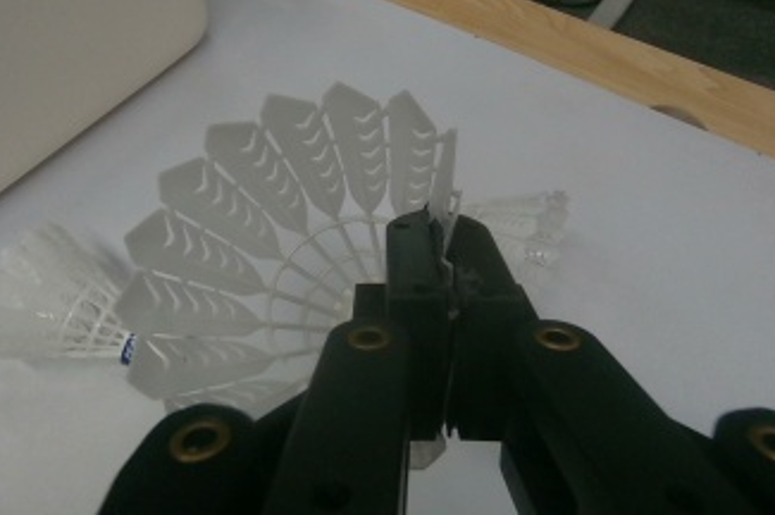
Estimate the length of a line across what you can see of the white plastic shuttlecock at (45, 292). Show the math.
True size ~ 5.4 cm
Edges: (45, 227), (45, 356)
Size in the image = 356 - 227 = 129 px
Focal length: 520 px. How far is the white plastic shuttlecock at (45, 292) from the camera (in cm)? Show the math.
Depth = focal length * true size / size in the image = 520 * 5.4 / 129 = 21.8 cm
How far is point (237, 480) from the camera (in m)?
0.053
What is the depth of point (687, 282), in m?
0.272
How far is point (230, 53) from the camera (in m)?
0.364
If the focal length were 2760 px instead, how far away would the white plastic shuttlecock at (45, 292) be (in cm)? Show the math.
Depth = focal length * true size / size in the image = 2760 * 5.4 / 129 = 115.5 cm
